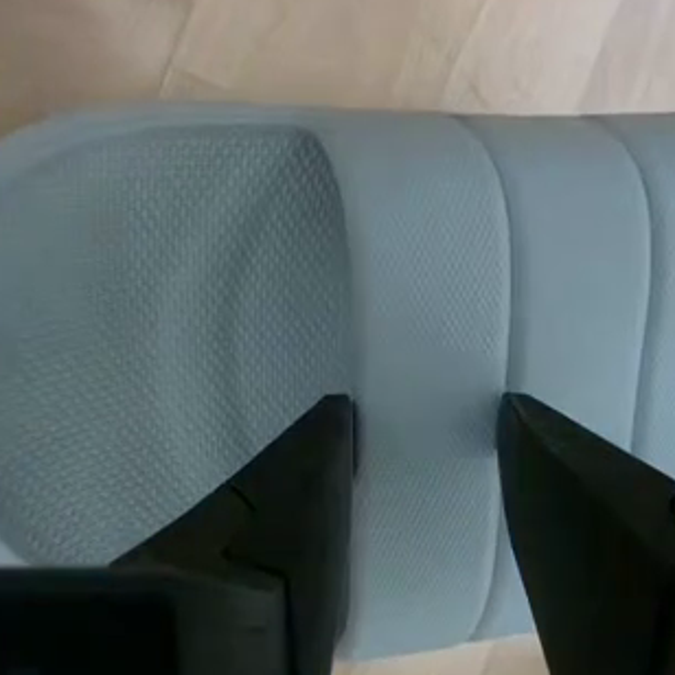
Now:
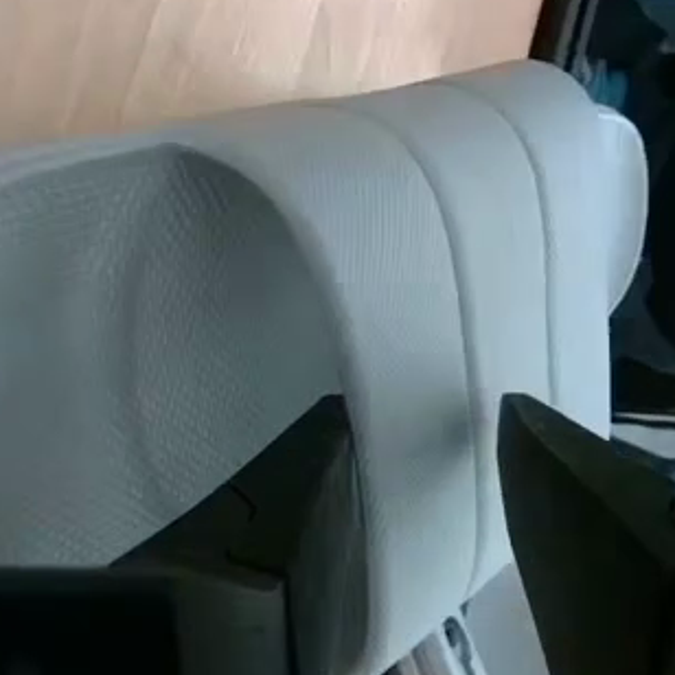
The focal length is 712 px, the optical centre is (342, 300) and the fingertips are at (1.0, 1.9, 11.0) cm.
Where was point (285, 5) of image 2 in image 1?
[570, 48]
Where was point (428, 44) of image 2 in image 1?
out of view
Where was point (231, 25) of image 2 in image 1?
[520, 66]
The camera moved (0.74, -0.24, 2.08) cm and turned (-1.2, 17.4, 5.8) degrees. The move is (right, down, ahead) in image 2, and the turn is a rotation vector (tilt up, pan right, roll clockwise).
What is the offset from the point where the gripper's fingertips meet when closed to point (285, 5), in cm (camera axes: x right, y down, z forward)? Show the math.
Match in image 1: (570, 48)
Lens distortion: small
Without the rotation = (570, 48) rotated by (1.2, -17.4, -5.8) degrees = (322, 32)
Shift in x = 322 - 285 = 37 px
Pixels from centre = 322 - 342 = -20 px
Depth = (focal length * move right - pixels from centre * move ahead) / shift = (712 * 0.74 - (-20) * 2.08) / 37 = (526.88 - (-41.6)) / 37 = 568.48 / 37 = 15.4 cm
Right of the camera = (x - centre x) * depth / focal length = (285 - 342) * 15.4 / 712 = -1.2 cm
Down from the camera = (y - centre y) * depth / focal length = (5 - 300) * 15.4 / 712 = -6.4 cm
From the fingertips = (right, down, depth) - fingertips = (-1.2, -6.4, 15.4) - (1.0, 1.9, 11.0) = (-2.2, -8.3, 4.4) cm
Would closing now pinch that exact spot? no
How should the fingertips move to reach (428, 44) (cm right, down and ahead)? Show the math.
Match in image 1: out of view, so can't triangulate
Estimated depth ≈ 19.1 cm
Right of the camera = (x - centre x) * depth / focal length = (428 - 342) * 19.1 / 712 = 2.3 cm
Down from the camera = (y - centre y) * depth / focal length = (44 - 300) * 19.1 / 712 = -6.9 cm
From the fingertips = (right, down, depth) - fingertips = (2.3, -6.9, 19.1) - (1.0, 1.9, 11.0) = (1.3, -8.8, 8.1) cm
Would closing now pinch that exact spot? no
